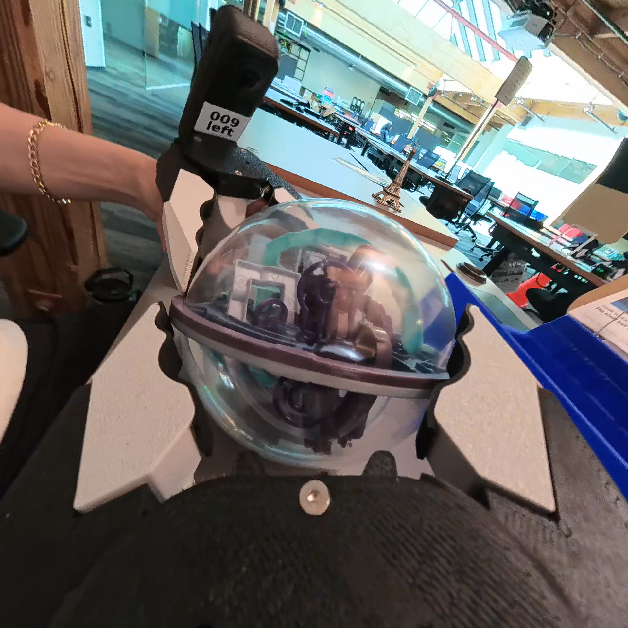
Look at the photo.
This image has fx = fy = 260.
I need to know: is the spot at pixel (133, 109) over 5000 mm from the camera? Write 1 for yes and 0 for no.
0
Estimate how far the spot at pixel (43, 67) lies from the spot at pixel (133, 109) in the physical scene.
Best guess: 3699 mm.
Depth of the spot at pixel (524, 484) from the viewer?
The spot at pixel (524, 484) sits about 55 mm away.
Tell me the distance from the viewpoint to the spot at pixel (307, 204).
134 mm.
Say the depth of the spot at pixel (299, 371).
I'd say 94 mm.
